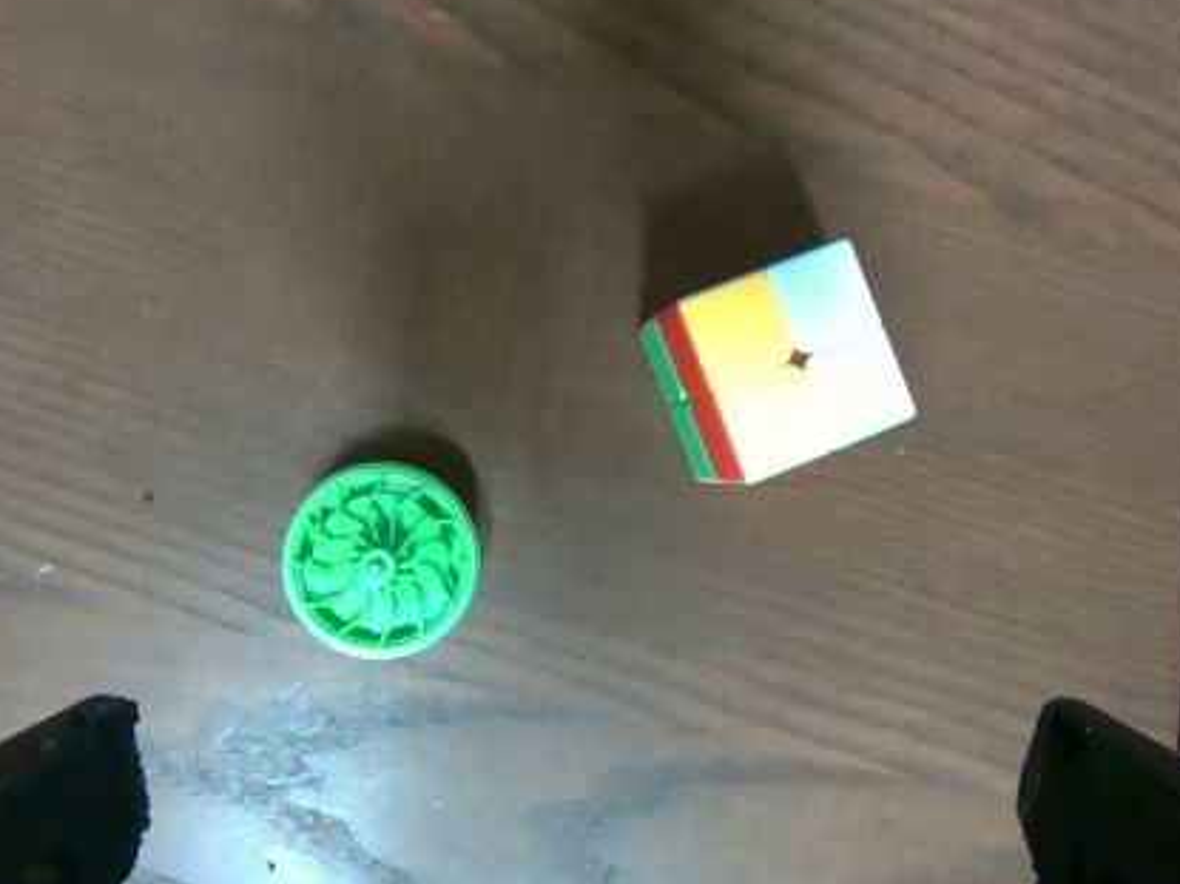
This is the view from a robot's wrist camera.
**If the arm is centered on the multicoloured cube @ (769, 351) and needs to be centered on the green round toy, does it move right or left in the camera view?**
left

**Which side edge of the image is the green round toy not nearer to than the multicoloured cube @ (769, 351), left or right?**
right

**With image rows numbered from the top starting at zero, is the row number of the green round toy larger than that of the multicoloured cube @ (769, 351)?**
yes

